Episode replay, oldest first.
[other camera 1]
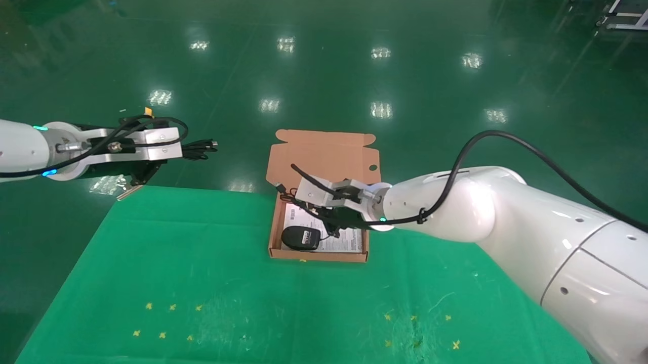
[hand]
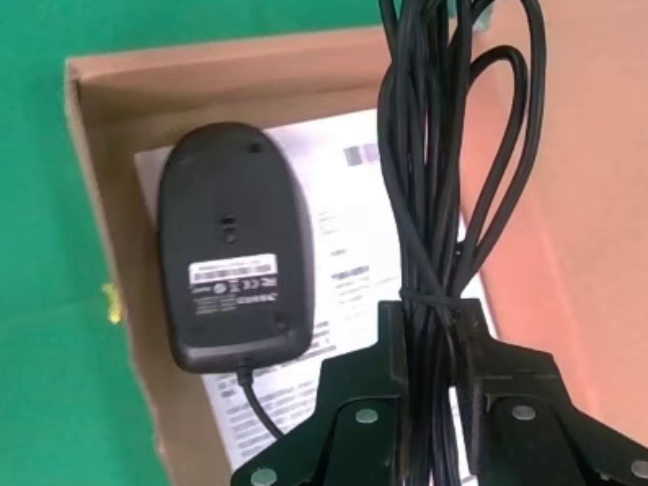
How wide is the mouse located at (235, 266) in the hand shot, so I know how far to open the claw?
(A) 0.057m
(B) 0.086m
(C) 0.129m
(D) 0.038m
(A) 0.057m
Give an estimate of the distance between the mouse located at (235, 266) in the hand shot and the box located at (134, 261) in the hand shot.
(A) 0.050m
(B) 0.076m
(A) 0.050m
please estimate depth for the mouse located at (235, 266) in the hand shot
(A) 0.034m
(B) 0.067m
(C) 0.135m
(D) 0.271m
(D) 0.271m
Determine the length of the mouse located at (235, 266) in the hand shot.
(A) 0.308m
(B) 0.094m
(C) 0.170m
(B) 0.094m
